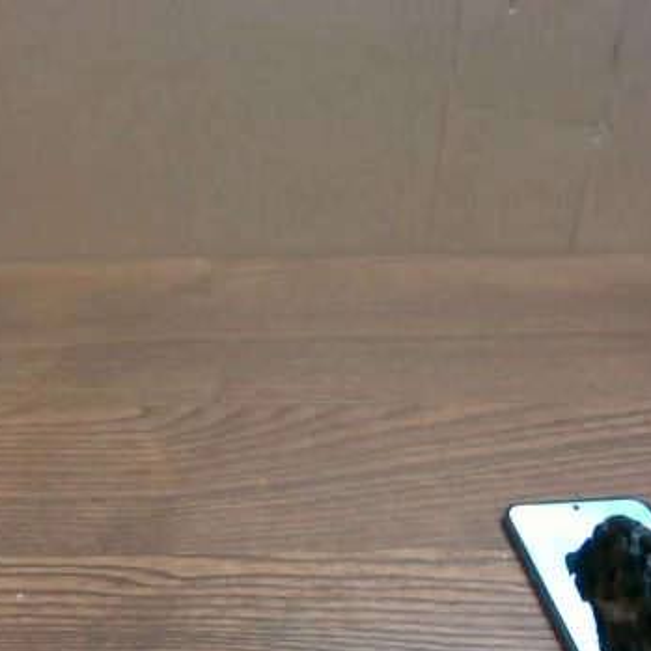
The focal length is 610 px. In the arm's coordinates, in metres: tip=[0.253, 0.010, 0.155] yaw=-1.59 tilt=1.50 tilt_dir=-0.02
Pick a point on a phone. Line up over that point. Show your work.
Phone: pixel (547, 525)
Spot straight below the gripper: below the image
Offset right in the image ≈ 0.146 m
Offset up in the image ≈ 0.151 m
Image right, in the arm's axes = (cos(yaw), sin(yaw)) = (cos(-1.59), sin(-1.59)) = (-0.019, -1.000)
Image up, in the arm's axes = (-sin(yaw), cos(yaw)) = (1.000, -0.019)
Move = offset right * image right + offset up * image up = 0.146 * (-0.019, -1.000) + 0.151 * (1.000, -0.019) = (0.148, -0.149) m
New position = tip + move = (0.253, 0.010) + (0.148, -0.149) = (0.401, -0.139) m
Length of the move = sqrt(0.148^2 + (-0.149)^2) = 0.210 m
Lined up before moving (within 0.02 m)? 0.210 >= 0.02, so no
